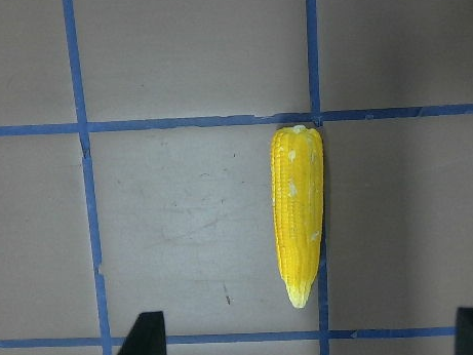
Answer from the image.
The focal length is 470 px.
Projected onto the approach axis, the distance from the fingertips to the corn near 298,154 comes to 275 mm.
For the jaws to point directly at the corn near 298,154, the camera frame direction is up.
